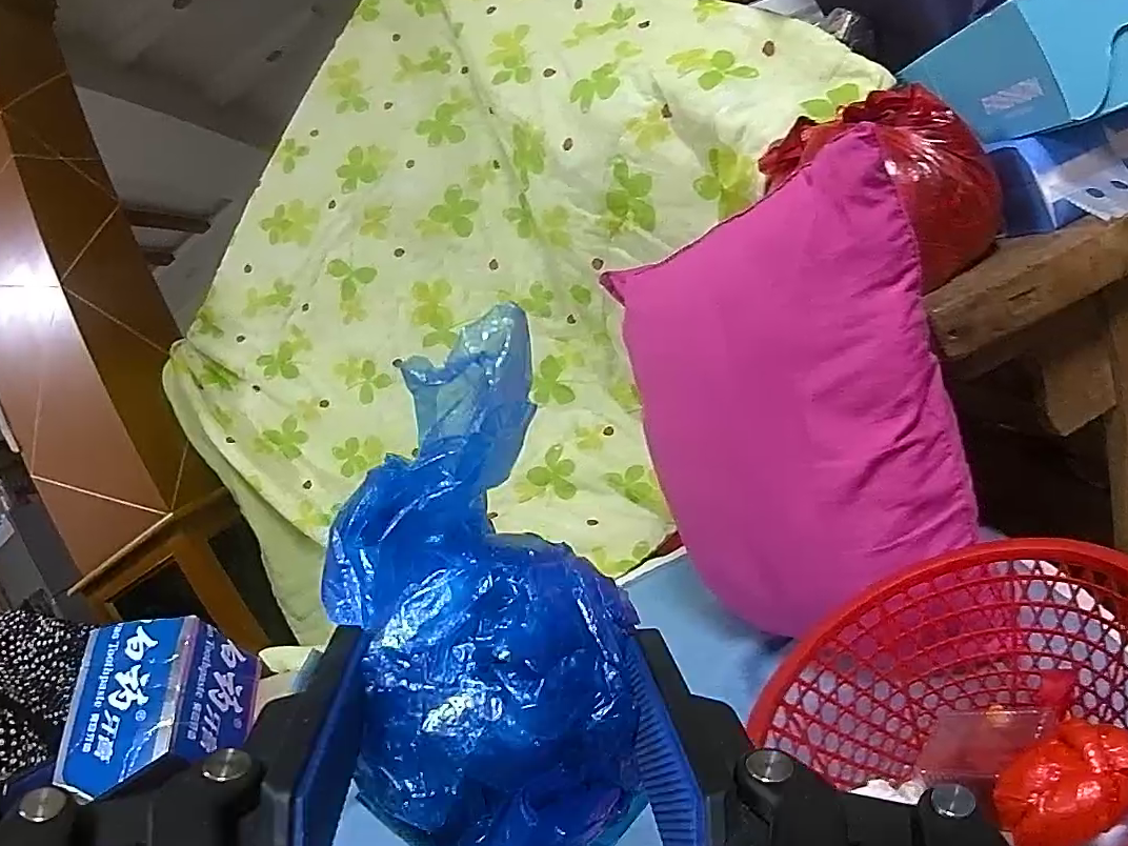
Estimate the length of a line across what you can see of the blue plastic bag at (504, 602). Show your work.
Physical span ≈ 5.0 cm
Endpoints: (361, 628), (612, 583)
Apparent span = √((612 - 361)² + (628 - 583)²) = 255 px
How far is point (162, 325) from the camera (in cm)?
144.4
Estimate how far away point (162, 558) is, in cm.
122.5
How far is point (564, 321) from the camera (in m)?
1.116
